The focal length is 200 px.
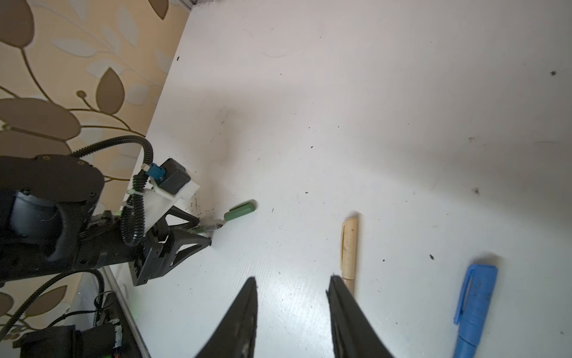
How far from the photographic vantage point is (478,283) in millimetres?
158

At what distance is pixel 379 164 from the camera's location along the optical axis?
0.732ft

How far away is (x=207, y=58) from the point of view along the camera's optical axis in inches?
18.44

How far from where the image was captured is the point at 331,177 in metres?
0.250

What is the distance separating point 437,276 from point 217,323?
300mm

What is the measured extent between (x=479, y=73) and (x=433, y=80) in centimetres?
3.6

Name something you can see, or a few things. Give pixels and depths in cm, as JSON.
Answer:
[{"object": "tan pen", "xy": [349, 245], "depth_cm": 21.2}, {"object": "green cap", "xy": [240, 209], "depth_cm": 30.4}, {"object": "blue pen", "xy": [475, 306], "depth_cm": 15.6}]

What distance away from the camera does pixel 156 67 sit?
1.959 feet

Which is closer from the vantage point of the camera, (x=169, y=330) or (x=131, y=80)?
(x=169, y=330)

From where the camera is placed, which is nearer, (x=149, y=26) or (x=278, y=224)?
(x=278, y=224)

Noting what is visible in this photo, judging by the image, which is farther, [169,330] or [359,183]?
[169,330]

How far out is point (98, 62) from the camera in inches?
19.81

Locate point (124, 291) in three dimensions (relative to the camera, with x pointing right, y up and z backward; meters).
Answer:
(-0.390, -0.255, -0.463)

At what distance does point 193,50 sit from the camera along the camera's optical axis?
51.4cm

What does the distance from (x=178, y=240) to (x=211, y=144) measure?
183mm

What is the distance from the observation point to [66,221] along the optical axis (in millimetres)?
185

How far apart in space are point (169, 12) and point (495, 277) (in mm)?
847

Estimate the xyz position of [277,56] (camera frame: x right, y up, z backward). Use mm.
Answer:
(-26, 189, -343)
